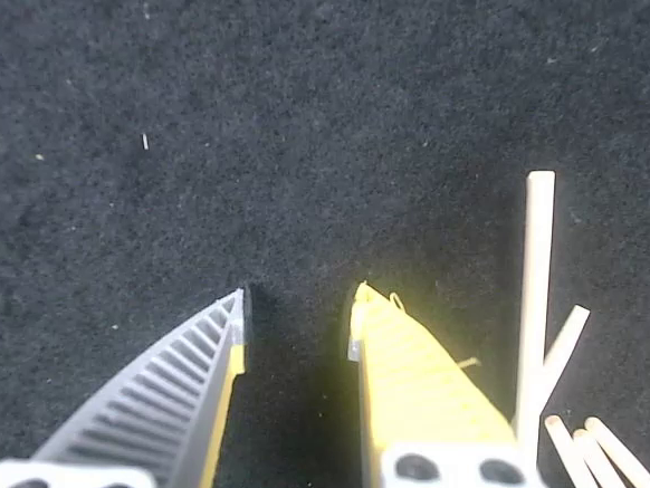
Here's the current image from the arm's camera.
i need the depth for the point at <610, 340>
A. 5.1 centimeters
B. 10.4 centimeters
C. 14.9 centimeters
D. 7.3 centimeters
Answer: C
i need the depth for the point at <188, 247>
A. 7.0 centimeters
B. 2.1 centimeters
C. 3.8 centimeters
D. 13.0 centimeters
Answer: D
i need the depth for the point at <334, 237>
A. 20.8 centimeters
B. 7.5 centimeters
C. 4.5 centimeters
D. 12.5 centimeters
Answer: D
